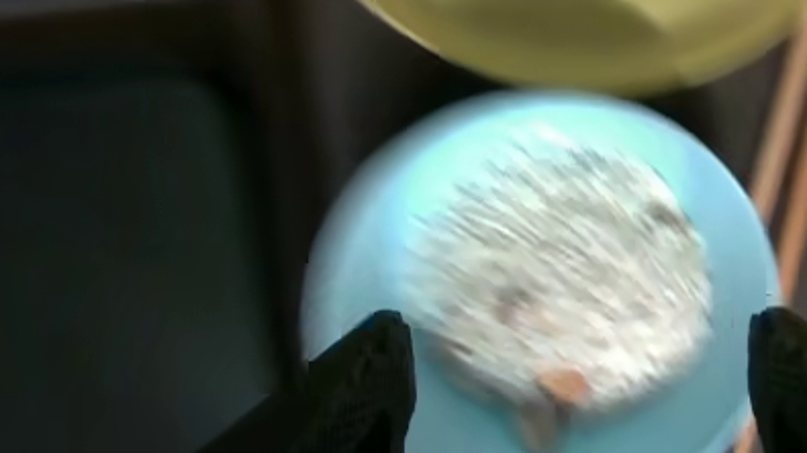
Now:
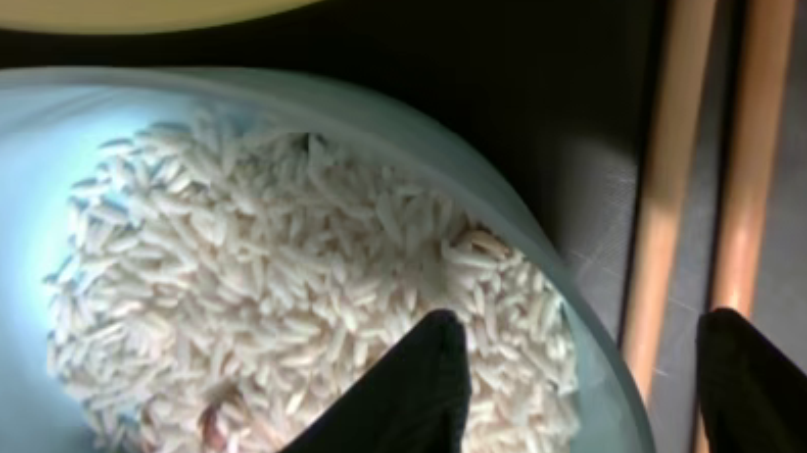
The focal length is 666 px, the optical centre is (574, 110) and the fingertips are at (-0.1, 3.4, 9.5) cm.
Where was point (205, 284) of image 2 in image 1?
[518, 230]
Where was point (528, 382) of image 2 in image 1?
[690, 303]
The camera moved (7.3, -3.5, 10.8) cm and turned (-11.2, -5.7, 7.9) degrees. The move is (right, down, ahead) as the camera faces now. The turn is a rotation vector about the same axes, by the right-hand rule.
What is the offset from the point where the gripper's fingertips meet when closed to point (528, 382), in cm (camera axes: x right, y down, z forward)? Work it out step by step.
In image 1: (690, 303)
Lens distortion: small
With the camera's turn undone = (690, 303) rotated by (11.2, 5.7, -7.9) degrees = (771, 149)
Parallax in x = 771 - 528 = 243 px
Pixels from centre = 771 - 574 = 197 px
Depth = (focal length · move right - pixels from centre · move ahead) / parallax = (666 · 7.3 - 197 · 10.8) / 243 = (4861.8 - 2127.6) / 243 = 2734.2 / 243 = 11.3 cm
Right of the camera = (x - centre x) · depth / focal length = (528 - 574) · 11.3 / 666 = -0.8 cm
Down from the camera = (y - centre y) · depth / focal length = (382 - 110) · 11.3 / 666 = 4.6 cm
Offset = (right, down, depth) - fingertips = (-0.8, 4.6, 11.3) - (-0.1, 3.4, 9.5) = (-0.7, 1.2, 1.8) cm
Is that point where the fingertips would close? no
